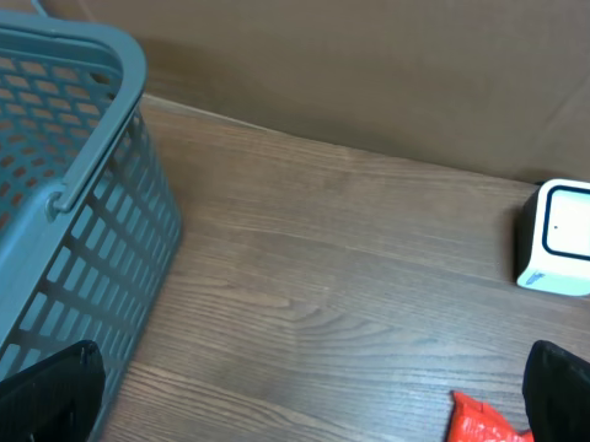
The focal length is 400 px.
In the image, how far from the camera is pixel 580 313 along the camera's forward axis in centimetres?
48.3

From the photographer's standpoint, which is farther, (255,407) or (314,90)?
(314,90)

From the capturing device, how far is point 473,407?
42.7 centimetres

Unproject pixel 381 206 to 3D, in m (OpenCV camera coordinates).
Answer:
(0.124, -0.020, 0.569)

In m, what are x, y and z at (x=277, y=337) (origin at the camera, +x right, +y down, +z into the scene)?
(-0.022, 0.144, 0.497)

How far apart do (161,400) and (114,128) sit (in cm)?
33.1

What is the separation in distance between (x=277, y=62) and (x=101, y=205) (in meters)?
0.31

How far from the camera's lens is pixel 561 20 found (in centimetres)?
36.7

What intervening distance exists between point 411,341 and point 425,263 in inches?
4.20

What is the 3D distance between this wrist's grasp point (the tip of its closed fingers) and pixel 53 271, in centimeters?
26.6

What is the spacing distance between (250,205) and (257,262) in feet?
0.29

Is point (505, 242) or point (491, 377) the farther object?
point (505, 242)

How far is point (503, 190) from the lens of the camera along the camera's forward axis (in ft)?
1.86

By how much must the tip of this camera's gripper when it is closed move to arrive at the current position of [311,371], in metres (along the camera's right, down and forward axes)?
(0.018, 0.146, 0.381)

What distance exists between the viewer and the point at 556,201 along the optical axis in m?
0.46

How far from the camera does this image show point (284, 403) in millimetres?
462

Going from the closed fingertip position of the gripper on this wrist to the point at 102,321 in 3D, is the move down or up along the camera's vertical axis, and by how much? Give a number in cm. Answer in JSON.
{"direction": "down", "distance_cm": 6.0}

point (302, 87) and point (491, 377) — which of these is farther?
point (302, 87)

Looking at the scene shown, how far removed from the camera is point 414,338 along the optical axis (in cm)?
48.5

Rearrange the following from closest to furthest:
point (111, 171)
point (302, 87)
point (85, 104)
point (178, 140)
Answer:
point (111, 171)
point (85, 104)
point (302, 87)
point (178, 140)

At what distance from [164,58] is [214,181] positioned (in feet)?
0.64

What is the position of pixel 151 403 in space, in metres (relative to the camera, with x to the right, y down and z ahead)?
(-0.168, 0.215, 0.472)

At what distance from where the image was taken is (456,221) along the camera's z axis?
551 millimetres

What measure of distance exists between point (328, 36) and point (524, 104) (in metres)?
0.24

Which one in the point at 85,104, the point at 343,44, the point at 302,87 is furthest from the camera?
the point at 302,87

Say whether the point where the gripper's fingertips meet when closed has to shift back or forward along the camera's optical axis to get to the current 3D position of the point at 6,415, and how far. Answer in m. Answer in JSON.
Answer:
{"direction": "back", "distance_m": 0.027}

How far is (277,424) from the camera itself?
1.485 ft
